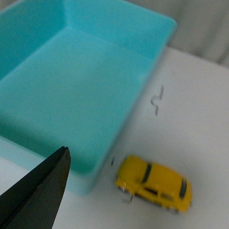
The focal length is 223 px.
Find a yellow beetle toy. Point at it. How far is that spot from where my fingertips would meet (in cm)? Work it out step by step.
Where the fingertips would meet: at (155, 148), depth ≈ 10.2 cm
Yellow beetle toy: at (153, 184), depth ≈ 27.5 cm
Forward = object depth - fingertip depth = 27.5 - 10.2 = 17.3 cm
Right of the fingertips ≈ 1.3 cm
Down from the fingertips ≈ 8.2 cm
Straight-line distance = sqrt(forward^2 + right^2 + down^2) = sqrt(17.3^2 + 1.3^2 + 8.2^2) = 19.2 cm
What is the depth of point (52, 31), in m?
0.452
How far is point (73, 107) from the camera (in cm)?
38.0
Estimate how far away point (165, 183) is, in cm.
27.9
